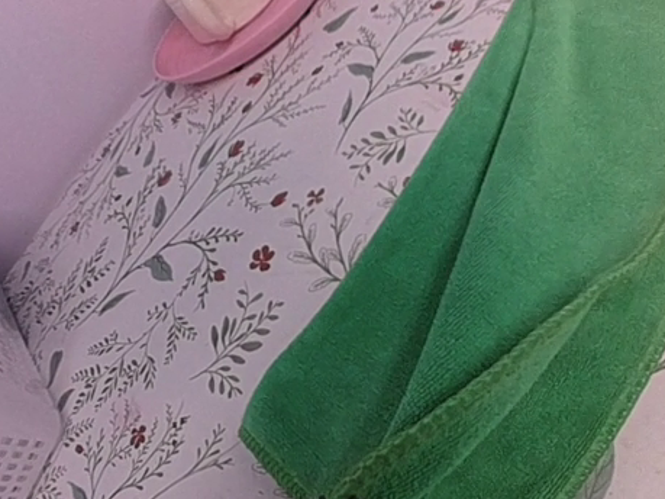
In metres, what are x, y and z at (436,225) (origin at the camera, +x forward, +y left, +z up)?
(0.220, -0.047, 0.011)

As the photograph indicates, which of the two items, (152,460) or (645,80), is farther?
(152,460)

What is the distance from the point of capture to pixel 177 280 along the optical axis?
305 millimetres

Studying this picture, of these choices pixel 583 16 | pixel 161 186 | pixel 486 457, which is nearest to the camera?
pixel 486 457

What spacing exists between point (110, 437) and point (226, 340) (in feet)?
0.348

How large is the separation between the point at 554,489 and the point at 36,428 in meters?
0.302

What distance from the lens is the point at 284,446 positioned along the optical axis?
0.207 metres

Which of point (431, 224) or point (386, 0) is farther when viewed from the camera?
point (386, 0)

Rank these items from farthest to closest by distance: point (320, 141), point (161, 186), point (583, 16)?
1. point (161, 186)
2. point (320, 141)
3. point (583, 16)

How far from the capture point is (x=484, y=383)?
0.562ft

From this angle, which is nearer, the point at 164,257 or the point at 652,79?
the point at 652,79

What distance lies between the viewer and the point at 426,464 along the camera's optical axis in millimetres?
167

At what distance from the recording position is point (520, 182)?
20.5 centimetres

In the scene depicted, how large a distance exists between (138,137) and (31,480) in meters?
0.317

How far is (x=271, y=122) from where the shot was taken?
0.334 m

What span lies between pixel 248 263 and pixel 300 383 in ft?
0.287

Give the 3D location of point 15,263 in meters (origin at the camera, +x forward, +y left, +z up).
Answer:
(0.499, 0.372, -0.013)

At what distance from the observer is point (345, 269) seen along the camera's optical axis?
242 mm

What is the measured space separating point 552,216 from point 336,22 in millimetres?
252

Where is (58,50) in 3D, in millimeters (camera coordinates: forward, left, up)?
(435, 285, 210)

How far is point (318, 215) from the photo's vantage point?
268mm

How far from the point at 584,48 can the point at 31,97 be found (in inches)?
19.66

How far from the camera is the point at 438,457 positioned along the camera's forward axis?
16.7 centimetres
